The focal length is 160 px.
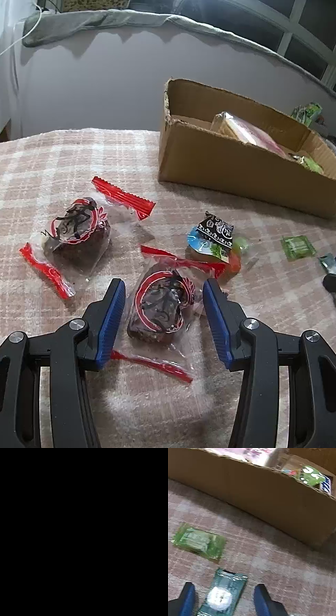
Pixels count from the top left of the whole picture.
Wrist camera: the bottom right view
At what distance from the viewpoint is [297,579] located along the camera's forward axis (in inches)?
5.26

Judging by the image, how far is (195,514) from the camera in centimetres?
16.2

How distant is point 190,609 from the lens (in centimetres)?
9.1

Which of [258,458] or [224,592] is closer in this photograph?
[224,592]

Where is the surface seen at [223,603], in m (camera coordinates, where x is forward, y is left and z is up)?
(0.109, 0.019, -0.052)

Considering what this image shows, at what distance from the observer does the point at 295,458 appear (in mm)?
237

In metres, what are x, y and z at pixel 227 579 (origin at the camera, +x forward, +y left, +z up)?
(0.123, 0.018, -0.037)

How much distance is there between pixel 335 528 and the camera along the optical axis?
0.120 m

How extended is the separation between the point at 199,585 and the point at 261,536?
0.072 m

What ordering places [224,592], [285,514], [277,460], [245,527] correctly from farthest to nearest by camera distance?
[277,460] → [245,527] → [285,514] → [224,592]

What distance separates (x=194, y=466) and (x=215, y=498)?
4.5cm

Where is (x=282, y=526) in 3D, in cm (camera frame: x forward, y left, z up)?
(15.3, -2.9, 0.5)

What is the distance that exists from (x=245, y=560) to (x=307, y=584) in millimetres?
59

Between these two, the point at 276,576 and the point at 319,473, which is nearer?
the point at 276,576

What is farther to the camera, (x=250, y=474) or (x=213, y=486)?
(x=213, y=486)

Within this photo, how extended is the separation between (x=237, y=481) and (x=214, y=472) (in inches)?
0.99

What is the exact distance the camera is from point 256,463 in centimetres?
16.4

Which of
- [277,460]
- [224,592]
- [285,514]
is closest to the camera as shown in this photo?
[224,592]

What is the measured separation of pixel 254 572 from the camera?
0.133m

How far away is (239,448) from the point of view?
17.3 cm

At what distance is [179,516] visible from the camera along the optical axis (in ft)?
0.522

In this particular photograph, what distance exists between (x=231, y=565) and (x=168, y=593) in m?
0.059

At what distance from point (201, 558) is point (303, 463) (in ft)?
0.681
